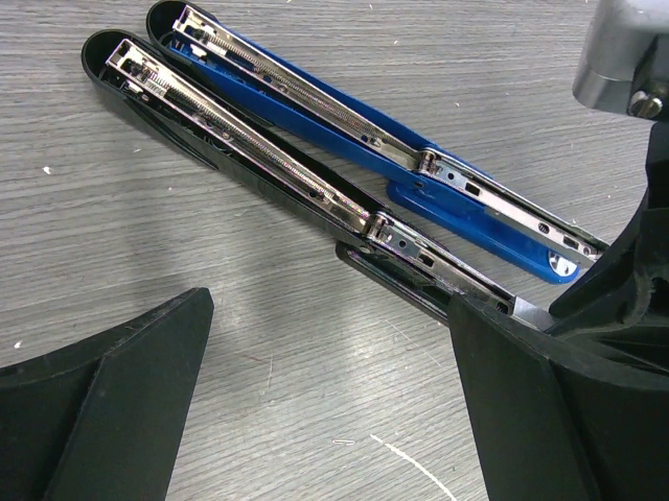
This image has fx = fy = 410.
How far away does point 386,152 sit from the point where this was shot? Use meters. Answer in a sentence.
Measured from the camera, point 386,152 is 0.211 m away.

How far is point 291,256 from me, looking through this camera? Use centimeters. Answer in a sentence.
From where the picture was taken, point 291,256 is about 21.0 cm away.

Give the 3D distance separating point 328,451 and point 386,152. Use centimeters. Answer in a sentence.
The distance separating point 328,451 and point 386,152 is roughly 15.6 cm.

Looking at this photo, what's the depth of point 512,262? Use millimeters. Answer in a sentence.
Point 512,262 lies at roughly 263 mm from the camera.

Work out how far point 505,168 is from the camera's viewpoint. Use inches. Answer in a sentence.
From where the picture was taken, point 505,168 is about 10.6 in away.

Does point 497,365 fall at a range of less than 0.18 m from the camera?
Yes.

